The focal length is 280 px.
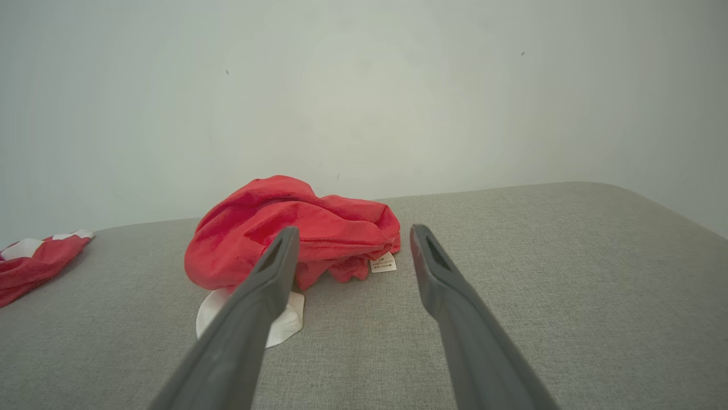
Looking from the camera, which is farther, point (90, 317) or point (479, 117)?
point (479, 117)

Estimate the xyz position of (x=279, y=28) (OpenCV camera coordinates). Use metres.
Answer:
(-0.165, -0.377, 0.517)

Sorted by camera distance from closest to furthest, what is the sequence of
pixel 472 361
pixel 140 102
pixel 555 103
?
pixel 472 361 < pixel 555 103 < pixel 140 102

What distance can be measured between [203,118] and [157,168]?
0.612 feet

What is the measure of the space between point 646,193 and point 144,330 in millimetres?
913

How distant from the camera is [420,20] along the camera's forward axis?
496 mm

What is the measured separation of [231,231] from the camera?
229mm

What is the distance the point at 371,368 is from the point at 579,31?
2.146 feet

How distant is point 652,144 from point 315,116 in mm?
700

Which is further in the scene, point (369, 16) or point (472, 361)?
point (369, 16)

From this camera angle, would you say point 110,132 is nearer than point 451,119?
No

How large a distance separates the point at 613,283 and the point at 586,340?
7.9 centimetres

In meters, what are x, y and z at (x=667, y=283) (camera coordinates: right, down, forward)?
(0.264, 0.049, 0.232)

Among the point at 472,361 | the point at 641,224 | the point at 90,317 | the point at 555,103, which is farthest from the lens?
the point at 555,103

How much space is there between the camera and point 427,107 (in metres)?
0.56

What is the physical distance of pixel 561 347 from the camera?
19.7cm

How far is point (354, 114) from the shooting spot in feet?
1.89

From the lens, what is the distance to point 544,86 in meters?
0.52

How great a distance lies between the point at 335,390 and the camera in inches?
7.59

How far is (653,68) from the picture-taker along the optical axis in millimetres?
489

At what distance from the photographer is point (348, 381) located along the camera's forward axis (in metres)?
0.20

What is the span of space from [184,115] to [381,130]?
434 mm

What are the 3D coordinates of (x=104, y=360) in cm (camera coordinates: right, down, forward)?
(-23.2, 11.8, 23.5)
